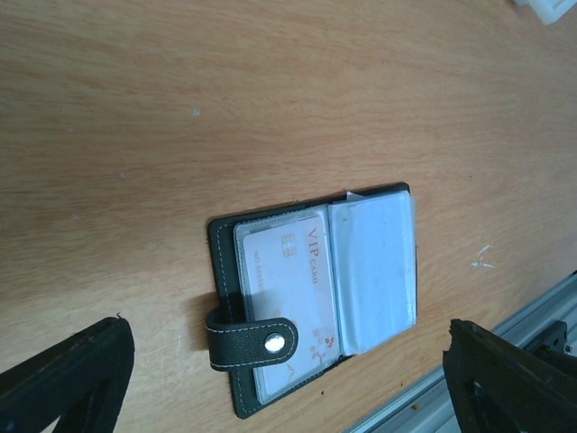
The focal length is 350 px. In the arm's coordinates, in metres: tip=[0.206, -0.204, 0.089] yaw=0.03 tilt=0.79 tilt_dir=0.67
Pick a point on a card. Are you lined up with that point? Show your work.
Card: pixel (287, 281)
Spot straight below the gripper: (176, 285)
Offset right in the image ≈ 0.057 m
Offset up in the image ≈ -0.004 m
Image right, in the arm's axes = (cos(yaw), sin(yaw)) = (cos(0.03), sin(0.03)) = (1.000, 0.030)
Image up, in the arm's axes = (-sin(yaw), cos(yaw)) = (-0.030, 1.000)
Move = offset right * image right + offset up * image up = 0.057 * (1.000, 0.030) + (-0.004) * (-0.030, 1.000) = (0.057, -0.002) m
New position = tip + move = (0.206, -0.204) + (0.057, -0.002) = (0.263, -0.206) m
Distance to move = sqrt(0.057^2 + (-0.002)^2) = 0.057 m
Lined up (within 0.02 m)? 0.057 >= 0.02, so no
